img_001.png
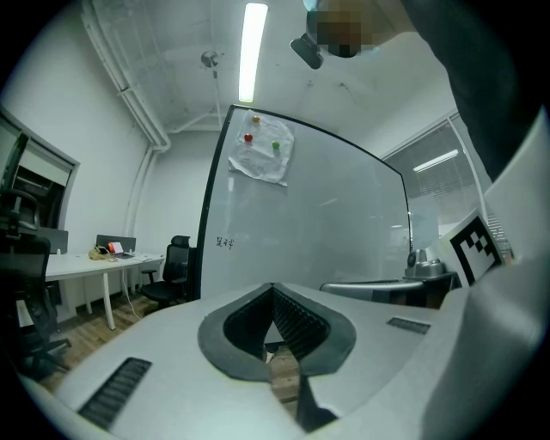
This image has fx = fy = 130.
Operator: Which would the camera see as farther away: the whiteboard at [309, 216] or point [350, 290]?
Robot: The whiteboard at [309, 216]
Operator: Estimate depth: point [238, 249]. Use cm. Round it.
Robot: 36 cm
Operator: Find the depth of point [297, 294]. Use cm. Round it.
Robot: 8 cm
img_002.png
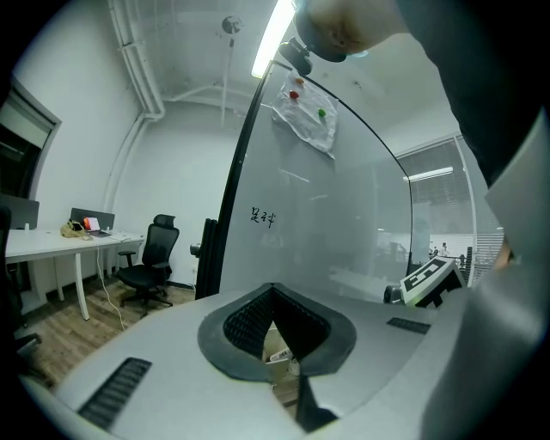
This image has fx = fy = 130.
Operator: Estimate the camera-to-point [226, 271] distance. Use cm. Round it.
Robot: 21 cm
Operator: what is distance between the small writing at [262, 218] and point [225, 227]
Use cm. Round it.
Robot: 7 cm
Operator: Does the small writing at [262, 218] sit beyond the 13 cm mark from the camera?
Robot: Yes
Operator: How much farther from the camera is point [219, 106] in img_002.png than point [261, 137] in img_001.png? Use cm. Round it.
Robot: 153 cm
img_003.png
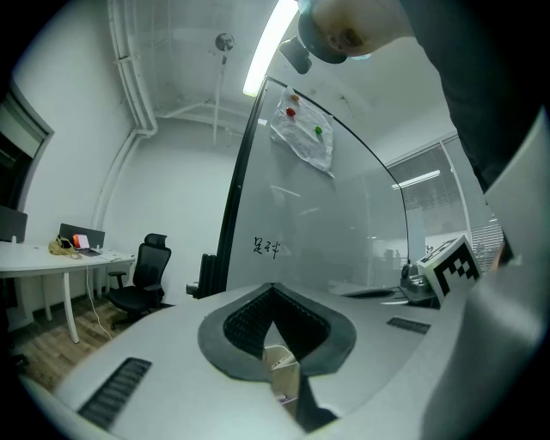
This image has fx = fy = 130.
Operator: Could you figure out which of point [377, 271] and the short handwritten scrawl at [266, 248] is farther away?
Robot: Point [377, 271]
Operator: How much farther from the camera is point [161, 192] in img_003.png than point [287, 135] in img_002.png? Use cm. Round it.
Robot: 136 cm
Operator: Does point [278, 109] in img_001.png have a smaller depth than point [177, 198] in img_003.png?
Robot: No
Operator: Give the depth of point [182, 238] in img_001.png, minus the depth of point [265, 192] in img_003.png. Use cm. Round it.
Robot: 143 cm
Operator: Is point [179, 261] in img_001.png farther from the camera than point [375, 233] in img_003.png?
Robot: Yes
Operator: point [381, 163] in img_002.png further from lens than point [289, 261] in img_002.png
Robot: Yes
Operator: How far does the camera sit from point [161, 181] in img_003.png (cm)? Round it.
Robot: 165 cm
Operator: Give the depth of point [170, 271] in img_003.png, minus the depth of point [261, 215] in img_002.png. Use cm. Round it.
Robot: 131 cm
